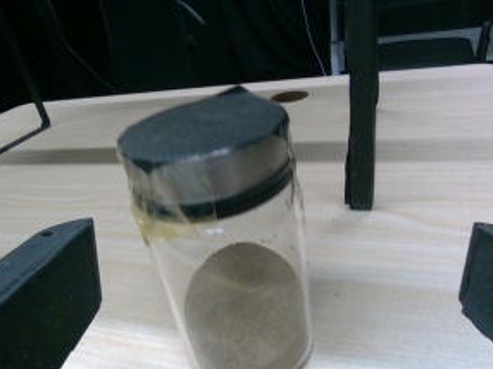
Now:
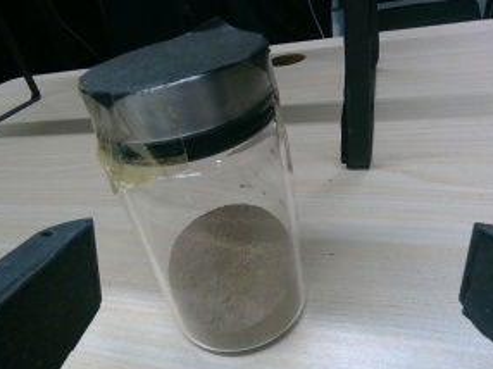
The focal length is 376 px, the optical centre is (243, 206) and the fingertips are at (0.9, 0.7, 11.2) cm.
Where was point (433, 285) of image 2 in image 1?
[433, 328]
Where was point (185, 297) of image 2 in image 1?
[200, 336]
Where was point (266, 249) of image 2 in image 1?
[277, 291]
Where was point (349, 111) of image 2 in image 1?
[352, 155]
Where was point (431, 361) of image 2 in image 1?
out of view
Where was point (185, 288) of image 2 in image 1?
[200, 328]
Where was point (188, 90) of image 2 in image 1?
[220, 161]
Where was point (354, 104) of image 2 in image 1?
[357, 149]
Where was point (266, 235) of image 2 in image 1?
[277, 278]
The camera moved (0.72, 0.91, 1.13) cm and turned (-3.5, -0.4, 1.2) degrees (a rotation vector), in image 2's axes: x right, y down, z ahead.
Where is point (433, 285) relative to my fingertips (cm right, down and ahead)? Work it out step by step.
Same point in image 1: (433, 328)
Lens distortion: small
Corrected for the turn = (433, 328) rotated by (3.5, 0.4, -1.2) degrees = (435, 300)
Disparity in y = 300 - 285 = 15 px
Pixels from centre = 300 - 206 = 94 px
Depth = (focal length · move down - pixels from centre · move ahead) / disparity = (376 · 0.91 - 94 · 1.13) / 15 = (342.16 - 106.22) / 15 = 235.94 / 15 = 15.7 cm
Right of the camera = (x - centre x) · depth / focal length = (433 - 243) · 15.7 / 376 = 7.9 cm
Down from the camera = (y - centre y) · depth / focal length = (285 - 206) · 15.7 / 376 = 3.3 cm
Offset = (right, down, depth) - fingertips = (7.9, 3.3, 15.7) - (0.9, 0.7, 11.2) = (7.0, 2.6, 4.5) cm
Between the fingers? no
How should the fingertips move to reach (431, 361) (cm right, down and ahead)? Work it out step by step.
Same point in image 1: out of view, so can't triangulate
Depth ≈ 13.0 cm
Right of the camera = (x - centre x) · depth / focal length = (431 - 243) · 13.0 / 376 = 6.5 cm
Down from the camera = (y - centre y) · depth / focal length = (361 - 206) · 13.0 / 376 = 5.4 cm
Offset = (right, down, depth) - fingertips = (6.5, 5.4, 13.0) - (0.9, 0.7, 11.2) = (5.6, 4.7, 1.8) cm
Between the fingers? no
